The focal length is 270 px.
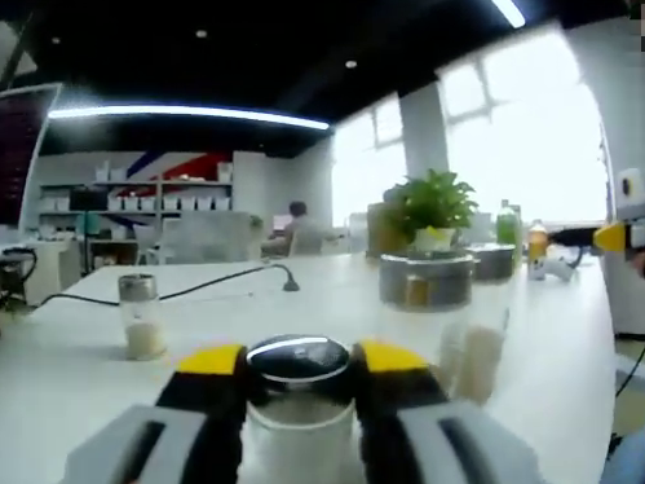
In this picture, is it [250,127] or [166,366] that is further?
[250,127]

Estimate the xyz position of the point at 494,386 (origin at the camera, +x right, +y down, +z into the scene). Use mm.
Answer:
(155, 130, 179)

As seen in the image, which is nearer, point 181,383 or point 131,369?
point 181,383

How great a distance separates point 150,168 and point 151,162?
13.4cm

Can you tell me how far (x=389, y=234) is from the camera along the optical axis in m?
1.14

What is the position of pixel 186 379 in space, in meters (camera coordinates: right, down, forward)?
(-0.044, 0.047, 0.073)

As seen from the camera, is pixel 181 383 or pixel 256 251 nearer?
pixel 181 383

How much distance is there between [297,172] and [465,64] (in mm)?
4235

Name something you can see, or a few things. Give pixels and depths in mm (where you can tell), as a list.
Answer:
- shiny metal lid (299, 360): 96 mm
- white table (49, 373)
- silver cap (138, 289): 227 mm

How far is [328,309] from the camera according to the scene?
0.46 metres

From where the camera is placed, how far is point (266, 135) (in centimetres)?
510.1

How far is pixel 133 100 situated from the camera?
270.2 centimetres

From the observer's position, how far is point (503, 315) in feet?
0.56

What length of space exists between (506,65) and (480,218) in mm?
1887

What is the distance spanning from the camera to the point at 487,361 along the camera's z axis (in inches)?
6.49

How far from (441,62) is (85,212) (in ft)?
15.93

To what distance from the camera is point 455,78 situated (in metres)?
2.31

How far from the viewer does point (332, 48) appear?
2.38 m
